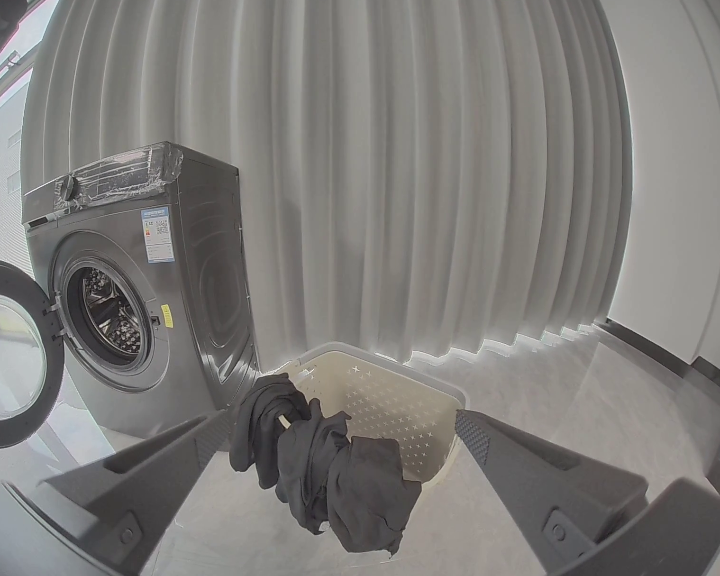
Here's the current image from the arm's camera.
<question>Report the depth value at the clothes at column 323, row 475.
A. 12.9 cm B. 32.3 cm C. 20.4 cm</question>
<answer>B.</answer>
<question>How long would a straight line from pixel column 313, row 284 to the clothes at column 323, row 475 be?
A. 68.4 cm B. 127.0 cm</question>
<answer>A.</answer>
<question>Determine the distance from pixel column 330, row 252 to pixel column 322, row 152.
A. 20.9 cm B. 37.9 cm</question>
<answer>B.</answer>
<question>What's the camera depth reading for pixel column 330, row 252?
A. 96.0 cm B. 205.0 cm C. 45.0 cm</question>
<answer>A.</answer>
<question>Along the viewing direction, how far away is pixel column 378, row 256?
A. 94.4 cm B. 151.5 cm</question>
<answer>A.</answer>
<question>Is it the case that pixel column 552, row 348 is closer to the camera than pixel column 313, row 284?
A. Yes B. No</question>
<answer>B.</answer>
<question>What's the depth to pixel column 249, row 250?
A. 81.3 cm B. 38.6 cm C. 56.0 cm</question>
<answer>A.</answer>
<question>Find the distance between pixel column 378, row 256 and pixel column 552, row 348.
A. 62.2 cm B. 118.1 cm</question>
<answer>B.</answer>
